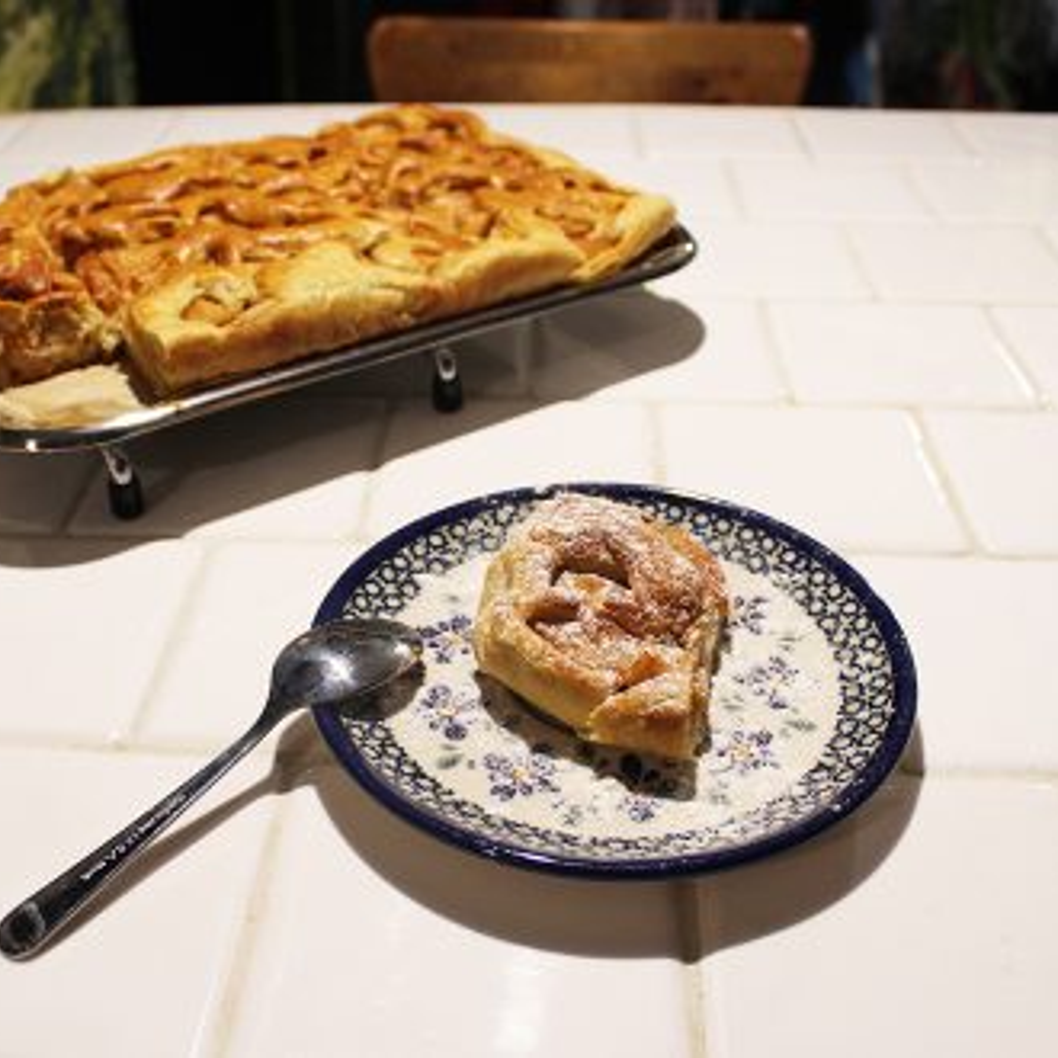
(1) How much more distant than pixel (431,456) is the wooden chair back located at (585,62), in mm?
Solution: ~498 mm
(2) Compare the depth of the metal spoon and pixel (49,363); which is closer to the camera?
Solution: The metal spoon
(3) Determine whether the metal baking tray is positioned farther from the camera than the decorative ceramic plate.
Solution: Yes
